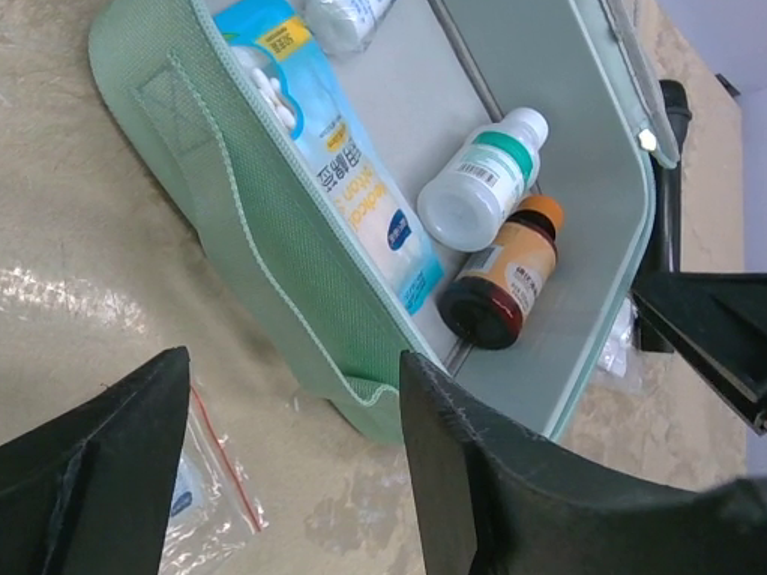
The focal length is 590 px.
Work out how far the orange cap is from the camera's viewpoint. (Unit: millimetres) Digits only.
345
In this image, is the medicine kit at (511, 21) less than 500 millimeters from the tips of the fingers? Answer yes or no.
yes
Is the orange cap leftward or rightward of the gripper?
right
